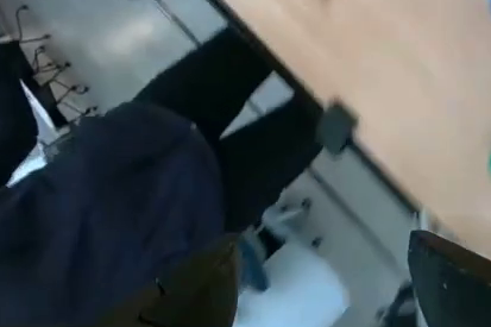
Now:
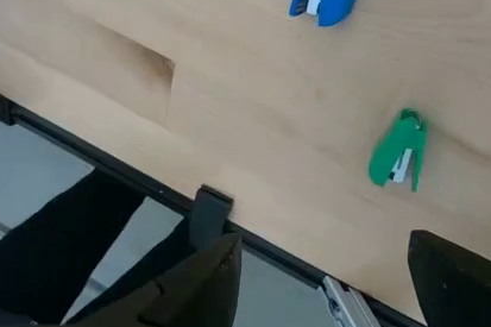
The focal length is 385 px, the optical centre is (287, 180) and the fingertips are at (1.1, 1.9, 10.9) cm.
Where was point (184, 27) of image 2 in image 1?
out of view
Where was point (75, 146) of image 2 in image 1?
[225, 11]
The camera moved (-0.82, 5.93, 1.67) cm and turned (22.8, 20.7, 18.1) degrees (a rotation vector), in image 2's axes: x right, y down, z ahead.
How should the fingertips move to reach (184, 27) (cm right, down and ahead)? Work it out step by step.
Match in image 1: out of view, so can't triangulate
Depth by eye ≈ 21.0 cm
Right of the camera = (x - centre x) * depth / focal length = (184 - 287) * 21.0 / 385 = -5.6 cm
Down from the camera = (y - centre y) * depth / focal length = (27 - 180) * 21.0 / 385 = -8.3 cm
Offset = (right, down, depth) - fingertips = (-5.6, -8.3, 21.0) - (1.1, 1.9, 10.9) = (-6.7, -10.2, 10.1) cm
Between the fingers? no
